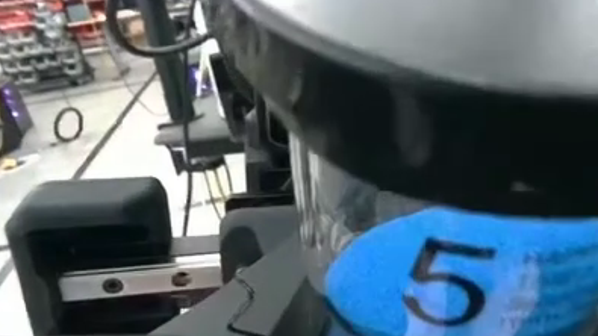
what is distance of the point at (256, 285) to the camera Estimated at 7.5 cm.
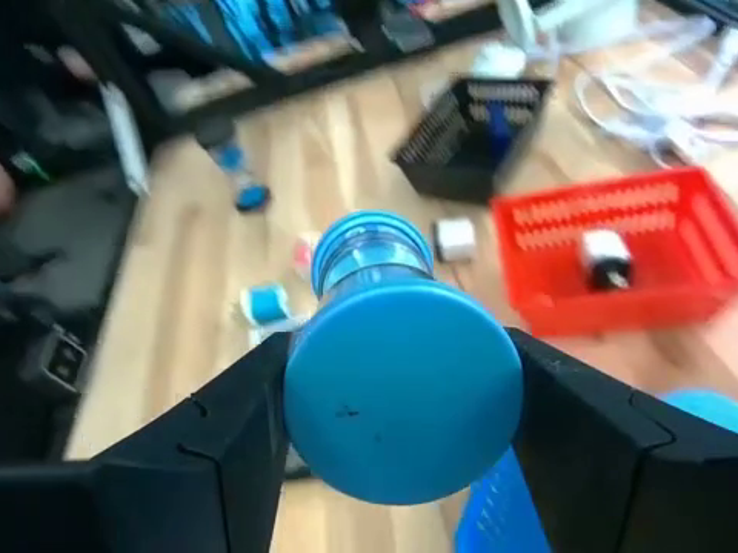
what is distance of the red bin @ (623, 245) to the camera Estimated at 37.3 cm.
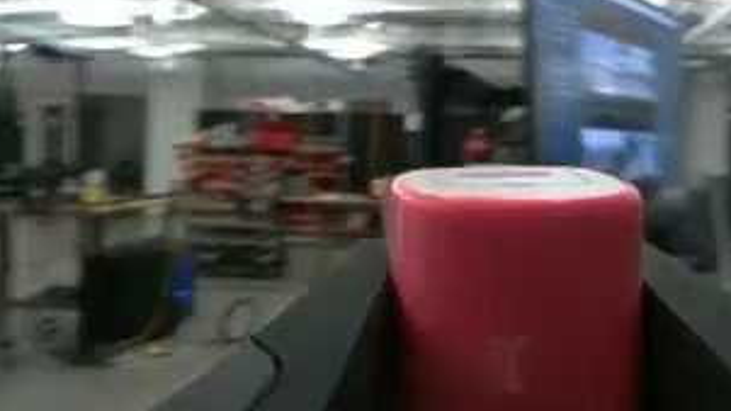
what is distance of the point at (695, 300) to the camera Estimated at 8.4 cm.
